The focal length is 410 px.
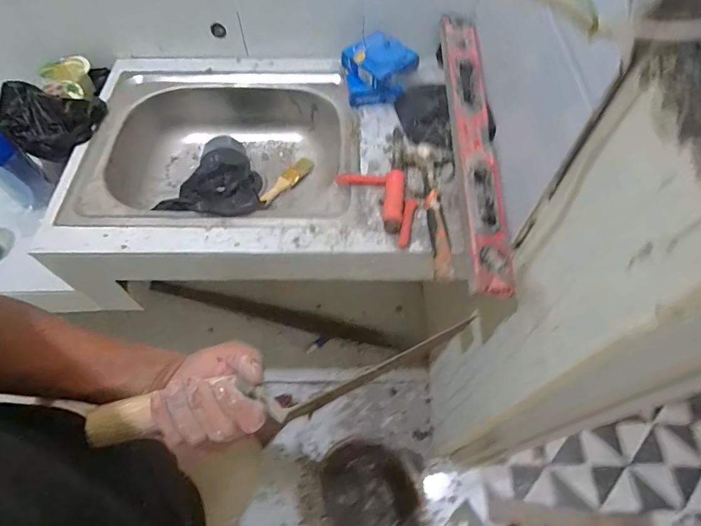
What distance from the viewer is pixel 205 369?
0.37 metres

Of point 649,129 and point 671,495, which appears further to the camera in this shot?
point 671,495

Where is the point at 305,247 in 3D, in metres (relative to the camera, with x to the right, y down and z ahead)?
(-0.071, -0.024, 0.654)

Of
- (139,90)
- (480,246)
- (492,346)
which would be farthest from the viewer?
(139,90)

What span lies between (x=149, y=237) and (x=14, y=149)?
36.9 centimetres

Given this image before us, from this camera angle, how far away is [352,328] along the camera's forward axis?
57.25 inches

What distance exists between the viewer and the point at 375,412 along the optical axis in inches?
52.76

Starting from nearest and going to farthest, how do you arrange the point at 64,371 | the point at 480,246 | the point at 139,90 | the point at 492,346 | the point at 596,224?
the point at 64,371, the point at 596,224, the point at 480,246, the point at 492,346, the point at 139,90

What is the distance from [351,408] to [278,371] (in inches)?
10.77

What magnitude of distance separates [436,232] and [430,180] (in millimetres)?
106

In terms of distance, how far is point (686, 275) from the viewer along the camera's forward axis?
1.050 feet

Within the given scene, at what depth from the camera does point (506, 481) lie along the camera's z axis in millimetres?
1271

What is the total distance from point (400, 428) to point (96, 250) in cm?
102.4

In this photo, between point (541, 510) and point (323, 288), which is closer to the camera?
point (541, 510)

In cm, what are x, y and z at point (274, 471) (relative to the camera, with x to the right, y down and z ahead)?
(-22.9, 62.5, 124.3)

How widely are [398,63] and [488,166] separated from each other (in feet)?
0.93

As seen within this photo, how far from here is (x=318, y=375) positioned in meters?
1.40

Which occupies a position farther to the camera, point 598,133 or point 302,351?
point 302,351

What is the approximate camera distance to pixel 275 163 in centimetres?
92.9

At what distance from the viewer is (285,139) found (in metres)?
0.93

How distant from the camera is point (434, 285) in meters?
1.40

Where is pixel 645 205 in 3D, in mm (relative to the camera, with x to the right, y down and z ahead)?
(265, -51, 371)

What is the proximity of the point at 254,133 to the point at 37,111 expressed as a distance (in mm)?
396
